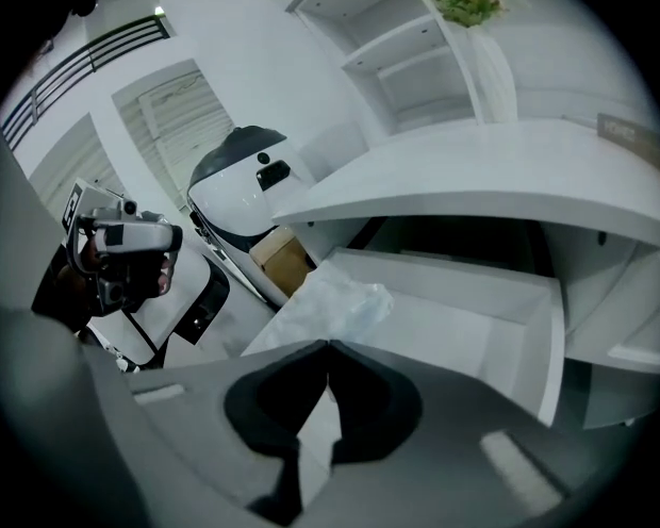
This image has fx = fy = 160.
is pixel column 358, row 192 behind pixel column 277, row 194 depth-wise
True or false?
false
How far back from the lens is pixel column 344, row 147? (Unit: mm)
approx. 698 millimetres
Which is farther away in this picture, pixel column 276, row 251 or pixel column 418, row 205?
pixel column 276, row 251
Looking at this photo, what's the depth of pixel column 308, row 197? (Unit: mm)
approx. 239 millimetres
